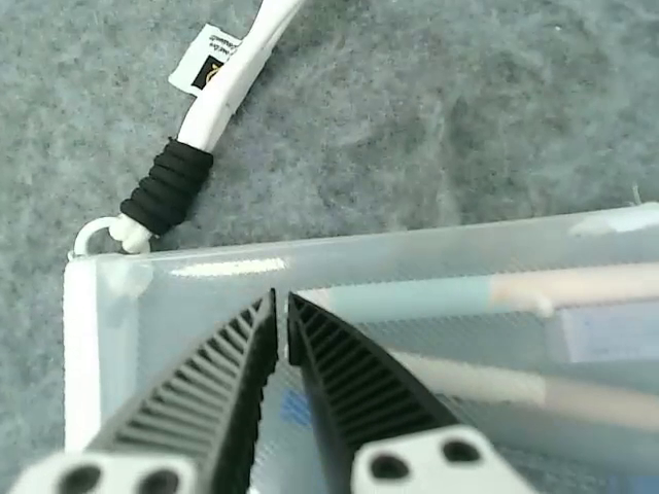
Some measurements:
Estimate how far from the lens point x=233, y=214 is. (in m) 0.163 m.
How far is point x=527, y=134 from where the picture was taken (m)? 0.160 m.
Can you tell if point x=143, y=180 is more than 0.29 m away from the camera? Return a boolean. False
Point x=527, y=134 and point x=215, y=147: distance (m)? 0.109 m.
